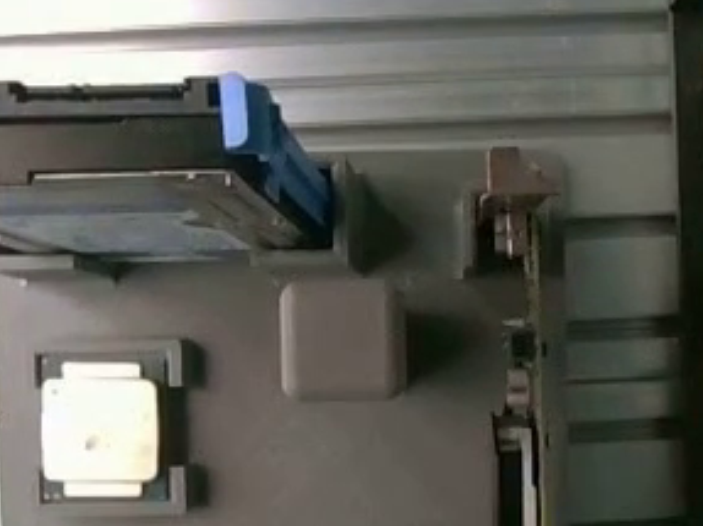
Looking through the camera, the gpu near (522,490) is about 28.7 cm away.
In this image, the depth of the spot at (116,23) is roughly 40.6 cm.
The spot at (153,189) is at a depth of 24.7 cm.
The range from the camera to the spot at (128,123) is 23.6 cm.
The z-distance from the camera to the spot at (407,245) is 37.7 cm.
